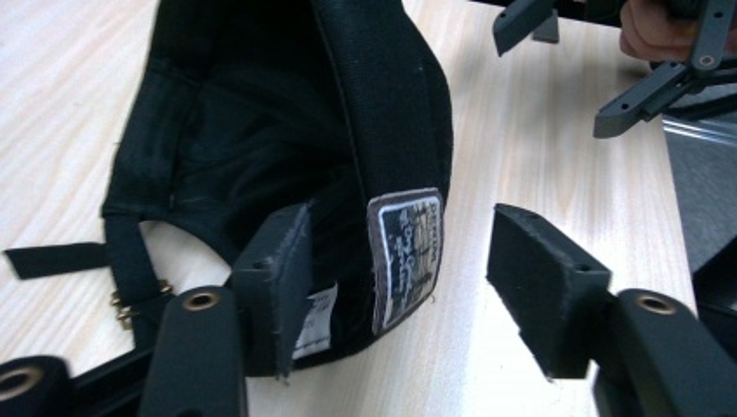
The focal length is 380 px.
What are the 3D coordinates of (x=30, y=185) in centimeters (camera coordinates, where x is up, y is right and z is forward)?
(1.4, -19.8, 21.9)

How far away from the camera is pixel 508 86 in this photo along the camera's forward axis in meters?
0.28

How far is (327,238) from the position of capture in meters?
0.20

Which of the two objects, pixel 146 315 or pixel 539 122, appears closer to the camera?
pixel 146 315

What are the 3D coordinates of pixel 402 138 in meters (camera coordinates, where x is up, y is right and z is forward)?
(0.018, 0.009, 0.096)

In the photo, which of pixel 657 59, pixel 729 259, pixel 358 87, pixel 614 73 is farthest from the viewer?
pixel 729 259

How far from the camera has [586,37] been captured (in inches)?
12.16

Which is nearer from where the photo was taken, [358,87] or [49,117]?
[358,87]

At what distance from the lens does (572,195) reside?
227 millimetres

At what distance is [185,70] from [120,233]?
4.32 inches

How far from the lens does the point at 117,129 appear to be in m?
0.24

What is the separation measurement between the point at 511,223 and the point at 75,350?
19.9cm

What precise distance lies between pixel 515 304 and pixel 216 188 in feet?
0.58

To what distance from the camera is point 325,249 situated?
20.1 centimetres

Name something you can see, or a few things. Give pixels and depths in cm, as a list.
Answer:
- strap [54, 259]: 19.6 cm
- woven label [404, 256]: 9.0 cm

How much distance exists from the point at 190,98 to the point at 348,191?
117mm

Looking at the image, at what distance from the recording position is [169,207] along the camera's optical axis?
0.673ft

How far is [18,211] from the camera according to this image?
210mm
